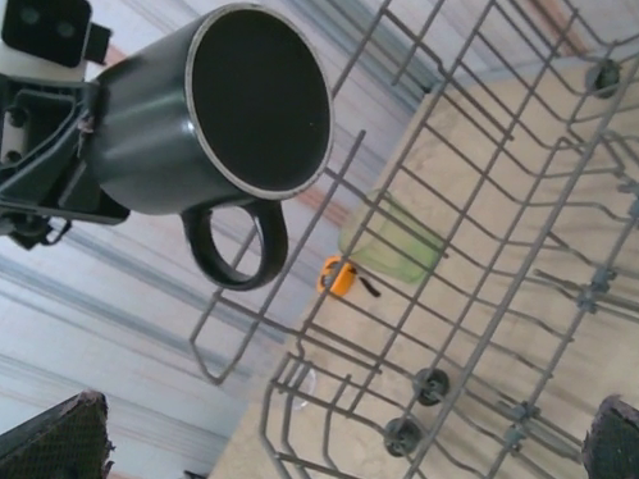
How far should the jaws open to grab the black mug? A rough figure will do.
about 91 mm
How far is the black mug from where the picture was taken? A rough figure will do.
about 216 mm
